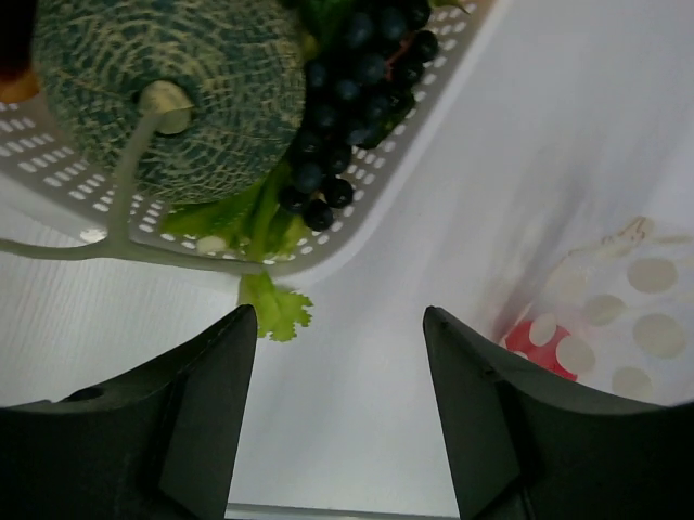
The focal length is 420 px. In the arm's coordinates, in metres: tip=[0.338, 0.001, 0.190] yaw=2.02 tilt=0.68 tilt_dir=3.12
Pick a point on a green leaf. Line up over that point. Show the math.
Green leaf: pixel (271, 309)
Spot straight below the gripper: (284, 253)
Gap right in the image ≈ -0.010 m
Gap up in the image ≈ -0.030 m
Image right, in the arm's axes = (cos(yaw), sin(yaw)) = (cos(2.02), sin(2.02)) = (-0.434, 0.901)
Image up, in the arm's axes = (-sin(yaw), cos(yaw)) = (-0.901, -0.434)
Move = gap right × image right + gap up × image up = -0.010 × (-0.434, 0.901) + (-0.030) × (-0.901, -0.434) = (0.031, 0.004) m
Goal = tip + move = (0.338, 0.001) + (0.031, 0.004) = (0.369, 0.005) m
Length of the move = √(0.031² + 0.004²) = 0.031 m
Lined up already (within 0.02 m)? 0.031 ≥ 0.02, so no
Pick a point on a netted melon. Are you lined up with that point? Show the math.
Netted melon: pixel (162, 87)
Spot straight below the gripper: (284, 253)
Gap right in the image ≈ -0.055 m
Gap up in the image ≈ 0.081 m
Image right, in the arm's axes = (cos(yaw), sin(yaw)) = (cos(2.02), sin(2.02)) = (-0.434, 0.901)
Image up, in the arm's axes = (-sin(yaw), cos(yaw)) = (-0.901, -0.434)
Move = gap right × image right + gap up × image up = -0.055 × (-0.434, 0.901) + 0.081 × (-0.901, -0.434) = (-0.049, -0.085) m
Goal = tip + move = (0.338, 0.001) + (-0.049, -0.085) = (0.289, -0.084) m
Length of the move = √((-0.049)² + (-0.085)²) = 0.098 m
Lined up (within 0.02 m)? 0.098 ≥ 0.02, so no
